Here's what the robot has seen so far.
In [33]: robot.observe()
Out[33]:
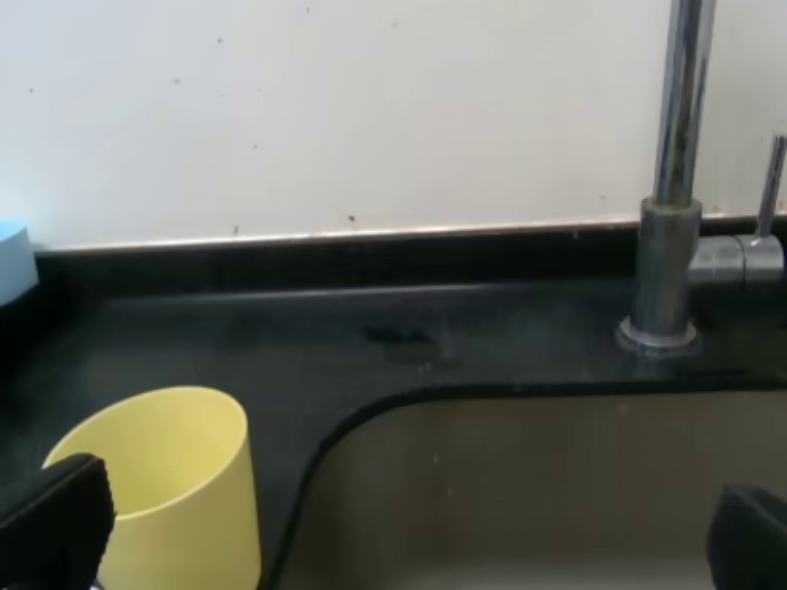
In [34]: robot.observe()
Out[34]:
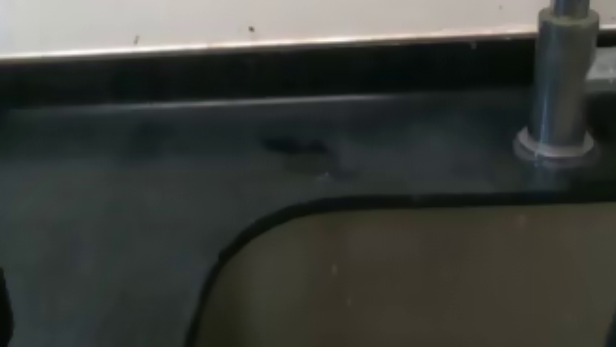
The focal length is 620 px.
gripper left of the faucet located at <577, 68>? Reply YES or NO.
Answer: YES
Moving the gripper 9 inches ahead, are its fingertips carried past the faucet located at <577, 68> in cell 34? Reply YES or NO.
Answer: NO
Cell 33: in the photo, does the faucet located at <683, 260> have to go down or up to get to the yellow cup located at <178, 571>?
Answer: Down
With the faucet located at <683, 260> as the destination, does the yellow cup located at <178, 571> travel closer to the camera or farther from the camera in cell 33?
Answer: Farther
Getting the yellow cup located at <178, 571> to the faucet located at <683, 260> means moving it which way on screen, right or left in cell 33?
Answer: Right
